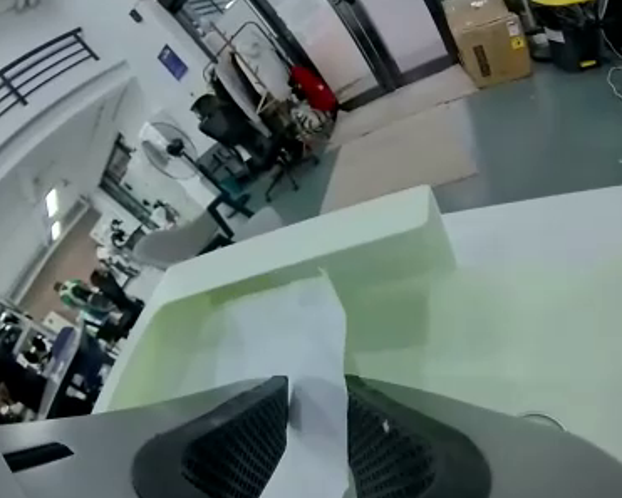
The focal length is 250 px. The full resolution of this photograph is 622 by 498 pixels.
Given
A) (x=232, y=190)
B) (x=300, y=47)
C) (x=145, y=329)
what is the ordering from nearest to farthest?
(x=145, y=329) < (x=300, y=47) < (x=232, y=190)

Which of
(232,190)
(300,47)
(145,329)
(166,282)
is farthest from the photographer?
(232,190)

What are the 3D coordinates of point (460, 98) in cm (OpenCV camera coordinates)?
(115.8, -119.1, 166.4)

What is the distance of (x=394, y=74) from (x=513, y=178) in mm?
2115

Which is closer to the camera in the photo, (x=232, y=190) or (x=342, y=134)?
(x=342, y=134)

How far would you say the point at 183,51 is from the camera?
246.0 cm

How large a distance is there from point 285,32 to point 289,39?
0.084 meters

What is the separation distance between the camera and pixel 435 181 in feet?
4.227

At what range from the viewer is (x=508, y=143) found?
1.121 meters

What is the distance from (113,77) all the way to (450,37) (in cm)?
410.3

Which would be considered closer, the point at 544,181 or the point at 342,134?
the point at 544,181

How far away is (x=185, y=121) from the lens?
10.764 ft

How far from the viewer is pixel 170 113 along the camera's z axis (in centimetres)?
321.0

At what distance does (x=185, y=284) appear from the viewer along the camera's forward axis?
0.600 feet

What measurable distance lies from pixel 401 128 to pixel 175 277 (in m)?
2.129

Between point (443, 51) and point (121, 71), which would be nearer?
point (443, 51)

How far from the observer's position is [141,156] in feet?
11.725

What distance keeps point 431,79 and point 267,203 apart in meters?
2.098

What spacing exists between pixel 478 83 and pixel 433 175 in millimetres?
1093

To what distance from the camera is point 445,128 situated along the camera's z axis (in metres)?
1.545

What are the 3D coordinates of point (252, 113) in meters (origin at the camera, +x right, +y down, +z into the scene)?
(-0.633, -1.470, 2.545)

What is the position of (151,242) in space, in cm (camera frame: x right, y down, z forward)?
(-66.5, -3.2, 96.6)

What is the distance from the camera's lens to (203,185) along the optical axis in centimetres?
363.5
